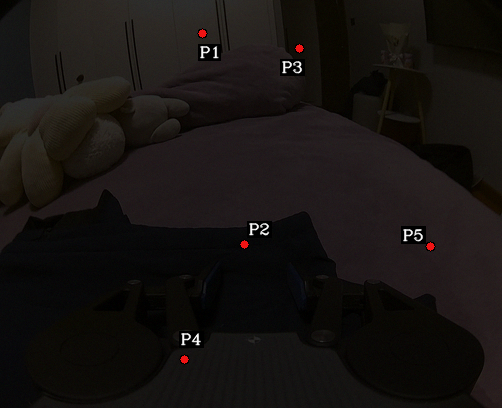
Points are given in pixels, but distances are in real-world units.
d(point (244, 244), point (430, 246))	171 mm
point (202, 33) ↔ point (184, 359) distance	2120 mm
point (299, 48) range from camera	2852 mm
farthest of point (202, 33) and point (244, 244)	point (202, 33)
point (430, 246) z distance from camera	171 mm
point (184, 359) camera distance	47 mm
